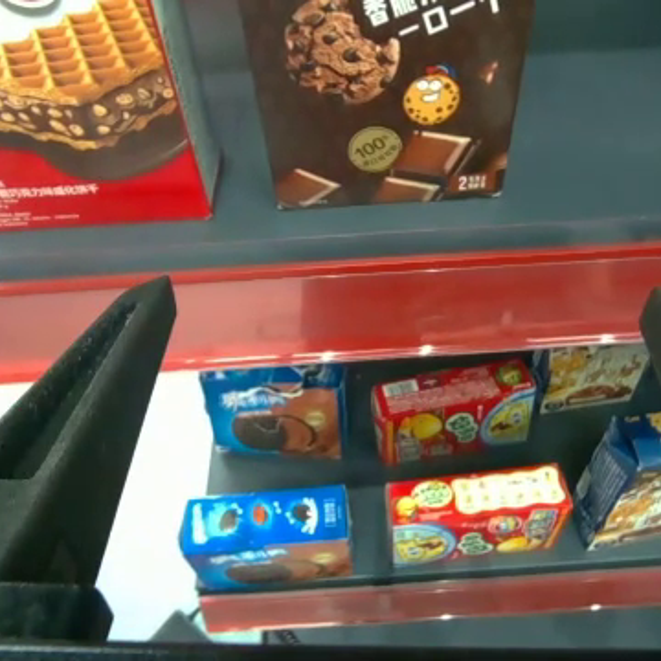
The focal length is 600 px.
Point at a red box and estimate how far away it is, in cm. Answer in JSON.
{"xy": [452, 414], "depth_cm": 54.7}
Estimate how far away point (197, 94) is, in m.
0.232
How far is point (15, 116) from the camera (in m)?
0.201
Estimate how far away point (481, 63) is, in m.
0.197
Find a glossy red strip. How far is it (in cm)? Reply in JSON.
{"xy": [544, 302], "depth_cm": 23.4}
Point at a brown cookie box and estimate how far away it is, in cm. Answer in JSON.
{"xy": [388, 92], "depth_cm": 20.3}
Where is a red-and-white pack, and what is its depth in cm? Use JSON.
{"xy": [480, 515], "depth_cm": 49.4}
